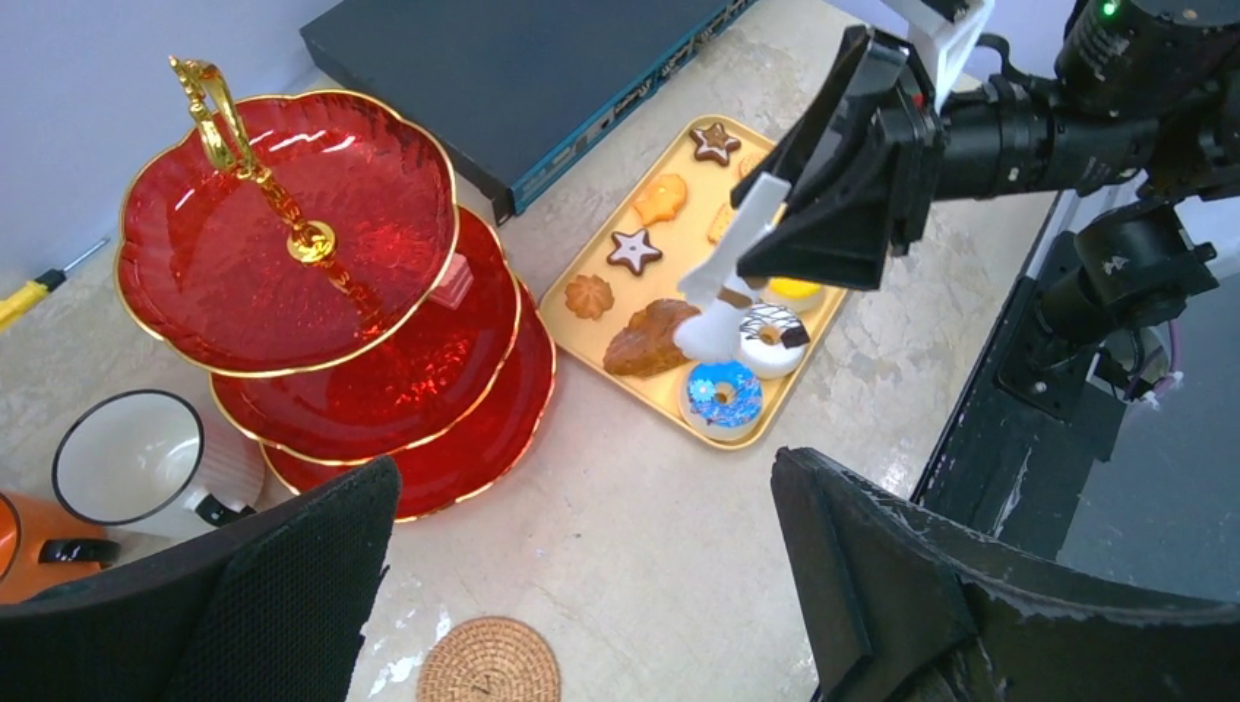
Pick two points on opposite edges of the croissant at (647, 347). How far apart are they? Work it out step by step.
Physical size ≈ 7.0 cm
Endpoints: (642, 378), (657, 300)
Size in the image = √((657 - 642)² + (378 - 300)²) = 79 px
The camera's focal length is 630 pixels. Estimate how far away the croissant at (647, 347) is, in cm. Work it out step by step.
Distance = focal length × physical size / size in the image = 630 × 7.0 / 79 = 55.8 cm
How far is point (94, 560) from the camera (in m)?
0.407
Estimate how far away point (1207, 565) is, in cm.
50.4
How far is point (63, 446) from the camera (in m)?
0.392
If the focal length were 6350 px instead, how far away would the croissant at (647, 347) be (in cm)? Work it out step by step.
Distance = focal length × physical size / size in the image = 6350 × 7.0 / 79 = 562.7 cm
